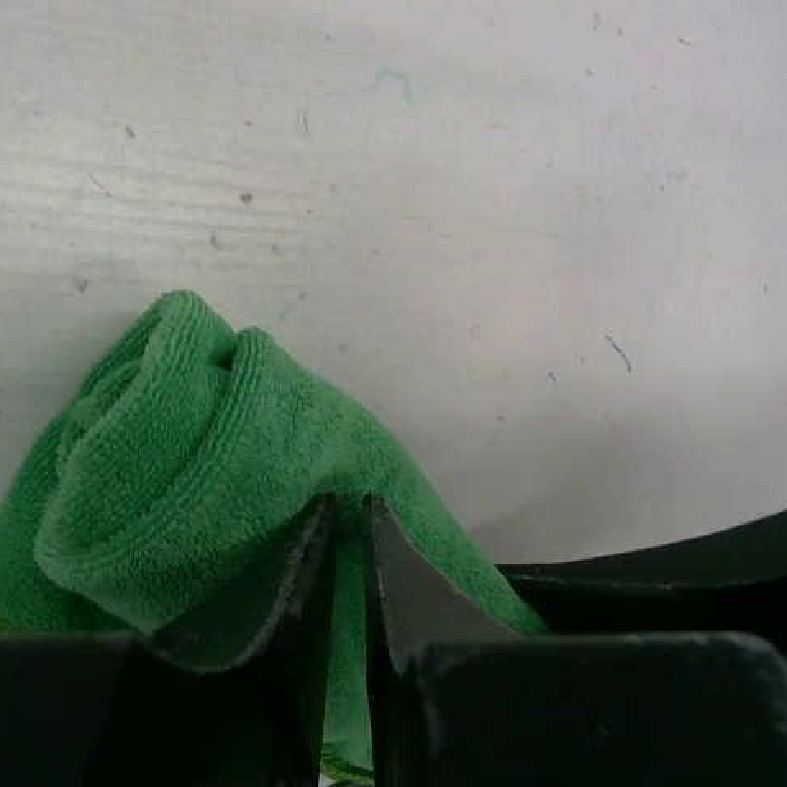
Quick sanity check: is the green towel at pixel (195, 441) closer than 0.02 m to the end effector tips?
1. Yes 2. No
2

